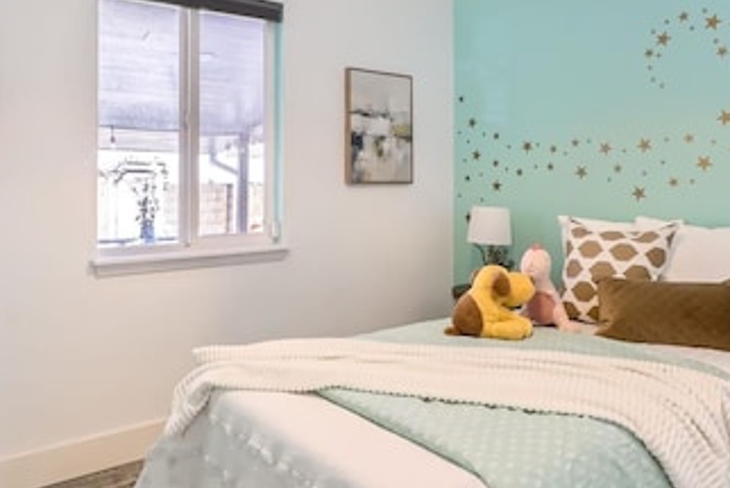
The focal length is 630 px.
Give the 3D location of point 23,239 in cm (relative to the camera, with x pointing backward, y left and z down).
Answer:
(-237, 131, -2)

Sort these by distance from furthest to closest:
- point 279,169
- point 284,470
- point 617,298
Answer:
point 279,169 > point 617,298 > point 284,470

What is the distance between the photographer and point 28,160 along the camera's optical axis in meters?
2.35

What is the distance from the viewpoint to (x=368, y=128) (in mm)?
3385

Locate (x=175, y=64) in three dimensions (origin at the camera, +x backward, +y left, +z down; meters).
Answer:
(-2.77, 0.87, -0.82)

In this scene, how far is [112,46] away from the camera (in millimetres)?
2576

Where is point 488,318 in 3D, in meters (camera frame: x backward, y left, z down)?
(-2.37, -0.44, 0.26)

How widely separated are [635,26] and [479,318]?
1.63 metres

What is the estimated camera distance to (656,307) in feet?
7.81

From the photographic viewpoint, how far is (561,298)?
2.85m

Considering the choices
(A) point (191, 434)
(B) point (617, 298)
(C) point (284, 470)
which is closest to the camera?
(C) point (284, 470)

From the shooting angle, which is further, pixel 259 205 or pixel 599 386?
pixel 259 205

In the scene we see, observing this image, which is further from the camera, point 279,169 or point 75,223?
point 279,169

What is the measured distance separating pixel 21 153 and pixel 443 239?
2.35 m

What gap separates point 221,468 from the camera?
1.76 metres

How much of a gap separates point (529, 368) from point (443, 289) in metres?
1.93

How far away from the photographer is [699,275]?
2553mm

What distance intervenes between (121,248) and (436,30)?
2.20 metres

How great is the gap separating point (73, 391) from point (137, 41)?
4.85 feet

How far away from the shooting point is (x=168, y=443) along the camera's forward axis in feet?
6.32

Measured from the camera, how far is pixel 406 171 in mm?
3602

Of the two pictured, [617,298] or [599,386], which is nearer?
[599,386]

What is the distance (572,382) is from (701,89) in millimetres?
1642
